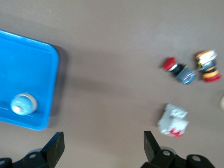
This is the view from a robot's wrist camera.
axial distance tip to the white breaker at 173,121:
6.7 in
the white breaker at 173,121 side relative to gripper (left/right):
Right
